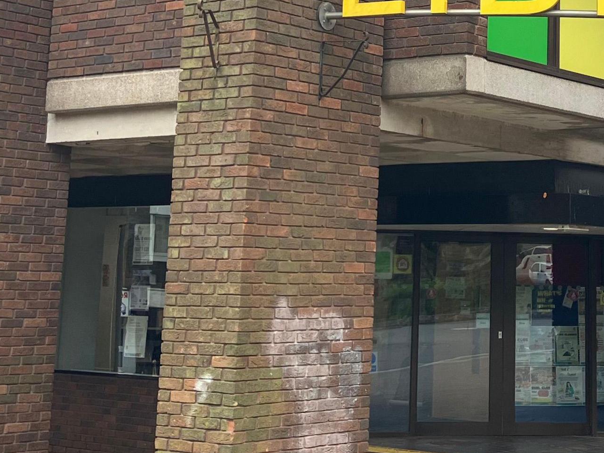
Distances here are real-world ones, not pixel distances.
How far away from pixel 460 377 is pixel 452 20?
6.09 m

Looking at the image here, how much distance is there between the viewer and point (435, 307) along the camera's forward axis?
45.5 ft

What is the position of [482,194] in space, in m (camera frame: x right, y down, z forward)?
(1.74, -0.30, 11.59)

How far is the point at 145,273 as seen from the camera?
1344cm

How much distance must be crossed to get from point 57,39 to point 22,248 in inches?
69.5

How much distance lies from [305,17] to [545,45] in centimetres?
214

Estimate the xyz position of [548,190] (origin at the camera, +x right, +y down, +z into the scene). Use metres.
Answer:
(2.29, -0.33, 11.09)

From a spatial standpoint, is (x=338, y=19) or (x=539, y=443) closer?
(x=338, y=19)

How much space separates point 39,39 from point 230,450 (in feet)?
14.1

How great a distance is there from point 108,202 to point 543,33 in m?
5.97

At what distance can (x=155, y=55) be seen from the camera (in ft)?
31.5

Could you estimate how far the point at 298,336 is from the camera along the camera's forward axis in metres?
8.39

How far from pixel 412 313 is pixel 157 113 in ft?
17.1

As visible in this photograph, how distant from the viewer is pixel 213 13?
844 centimetres

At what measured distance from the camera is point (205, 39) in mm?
8458

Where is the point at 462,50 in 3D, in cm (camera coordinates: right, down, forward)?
(116, -127, 862)

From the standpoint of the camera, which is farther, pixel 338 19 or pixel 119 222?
pixel 119 222

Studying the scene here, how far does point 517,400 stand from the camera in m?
13.8

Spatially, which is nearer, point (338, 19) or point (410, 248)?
point (338, 19)

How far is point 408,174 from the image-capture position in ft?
40.0

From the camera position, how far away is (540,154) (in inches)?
419
